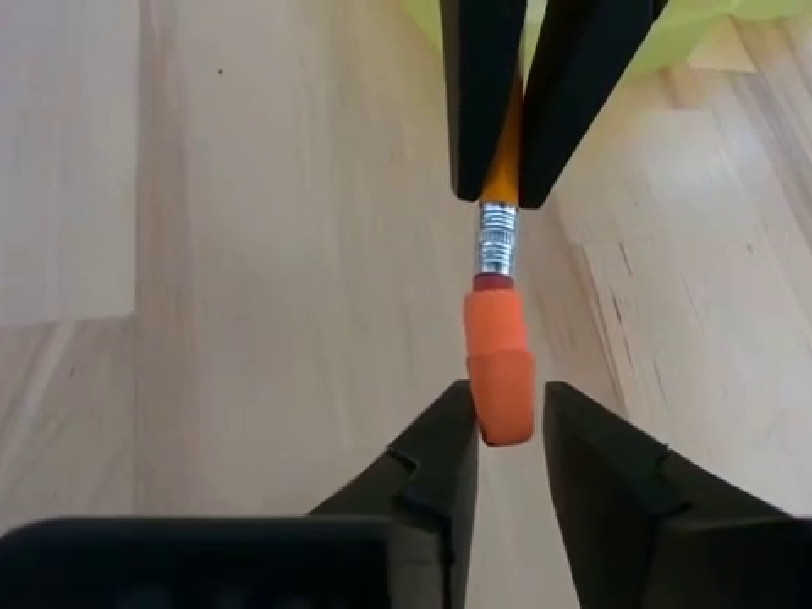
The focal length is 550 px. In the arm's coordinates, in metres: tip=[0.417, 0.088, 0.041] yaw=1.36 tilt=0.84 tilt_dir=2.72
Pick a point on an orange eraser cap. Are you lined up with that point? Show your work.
Orange eraser cap: pixel (498, 362)
Spot straight below the gripper: (516, 400)
Error right in the image ≈ -0.009 m
Error up in the image ≈ 0.000 m
Image right, in the arm's axes = (cos(yaw), sin(yaw)) = (cos(1.36), sin(1.36)) = (0.209, 0.978)
Image up, in the arm's axes = (-sin(yaw), cos(yaw)) = (-0.978, 0.209)
Move = error right × image right + error up × image up = -0.009 × (0.209, 0.978) + 0.000 × (-0.978, 0.209) = (-0.002, -0.009) m
Target = tip + move = (0.417, 0.088) + (-0.002, -0.009) = (0.415, 0.079) m
Distance to move = √((-0.002)² + (-0.009)²) = 0.009 m
Lined up (within 0.02 m)? 0.009 < 0.02, so yes
